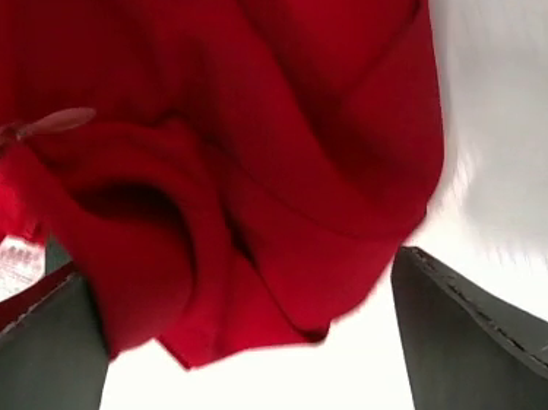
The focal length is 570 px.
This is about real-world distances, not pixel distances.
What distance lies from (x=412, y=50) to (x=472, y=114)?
2.6cm

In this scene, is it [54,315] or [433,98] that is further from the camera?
[433,98]

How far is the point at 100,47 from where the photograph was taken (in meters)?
0.179

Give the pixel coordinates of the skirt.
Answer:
[146,92]

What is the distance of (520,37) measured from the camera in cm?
16.6

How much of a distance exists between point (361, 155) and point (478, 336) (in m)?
0.097

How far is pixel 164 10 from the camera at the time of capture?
0.179 metres

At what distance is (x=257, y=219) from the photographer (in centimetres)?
18.3

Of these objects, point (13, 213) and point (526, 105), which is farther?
point (13, 213)

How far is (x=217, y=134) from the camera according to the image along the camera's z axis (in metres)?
0.183

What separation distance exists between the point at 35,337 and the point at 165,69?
0.109 metres

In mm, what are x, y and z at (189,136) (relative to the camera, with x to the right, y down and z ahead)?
(-27, -21, 183)

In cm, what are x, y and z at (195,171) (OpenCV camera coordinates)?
(-2.5, -1.0, 17.8)

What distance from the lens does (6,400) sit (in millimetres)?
85

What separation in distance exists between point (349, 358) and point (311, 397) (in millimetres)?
26

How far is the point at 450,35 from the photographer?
176 mm

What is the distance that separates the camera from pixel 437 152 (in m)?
0.179
